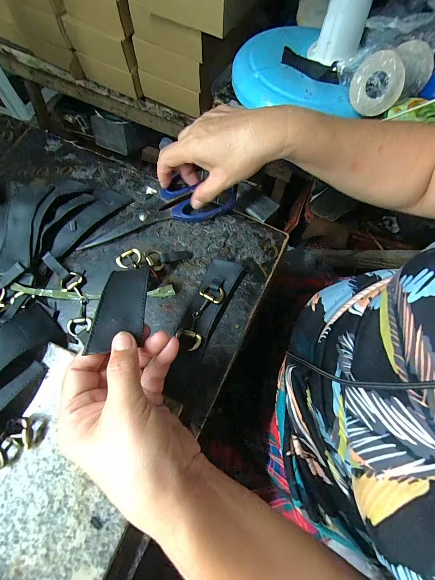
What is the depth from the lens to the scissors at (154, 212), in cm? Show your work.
Edge pixels: (78, 246), (232, 209)
Physical span parallel to the image plane ≈ 19.1 cm
Span in the image = √((232 − 78)² + (246 − 209)²) = 158 px
Focal length ≈ 260 px
Distance from the camera = focal length × physical span / span in the image = 260 × 19.1 / 158 = 31.4 cm
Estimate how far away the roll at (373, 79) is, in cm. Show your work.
Edge pixels: (377, 51), (377, 116)
Physical span parallel to the image plane ≈ 10.8 cm
Span in the image = 116 − 51 = 65 px
Distance from the camera = focal length × physical span / span in the image = 260 × 10.8 / 65 = 43.2 cm
